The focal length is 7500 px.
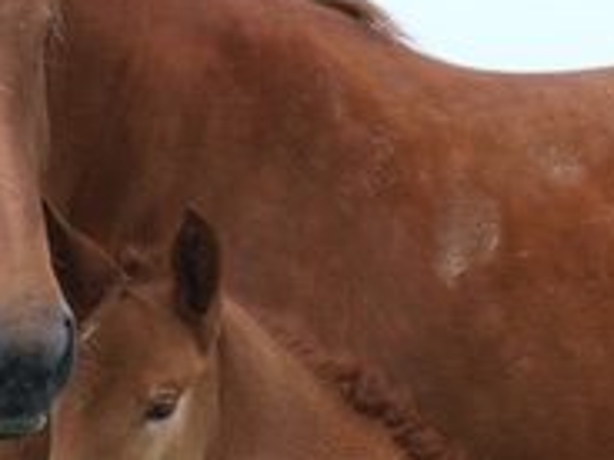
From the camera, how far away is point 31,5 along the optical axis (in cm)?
1012

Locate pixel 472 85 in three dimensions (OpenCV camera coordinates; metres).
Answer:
(0.25, -0.22, 11.44)

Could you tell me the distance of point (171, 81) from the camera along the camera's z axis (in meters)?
10.9

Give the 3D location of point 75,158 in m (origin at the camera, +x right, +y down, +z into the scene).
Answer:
(-0.34, -0.10, 10.93)

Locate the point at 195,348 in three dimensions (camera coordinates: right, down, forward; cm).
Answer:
(-16, 17, 1097)

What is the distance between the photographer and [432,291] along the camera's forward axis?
36.1 ft

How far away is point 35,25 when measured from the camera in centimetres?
1012

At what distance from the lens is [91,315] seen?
10.8m

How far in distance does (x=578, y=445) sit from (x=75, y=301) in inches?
33.2

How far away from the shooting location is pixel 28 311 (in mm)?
9552

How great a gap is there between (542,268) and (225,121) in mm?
523

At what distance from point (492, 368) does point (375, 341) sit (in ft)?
0.60

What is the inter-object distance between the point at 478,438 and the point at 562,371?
236 mm

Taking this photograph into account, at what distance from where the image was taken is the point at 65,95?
35.3ft

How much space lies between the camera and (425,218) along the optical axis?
1101 centimetres

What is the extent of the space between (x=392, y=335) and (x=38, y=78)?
3.63 ft

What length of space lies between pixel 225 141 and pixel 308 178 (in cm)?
14

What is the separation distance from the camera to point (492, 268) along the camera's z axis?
11013 mm
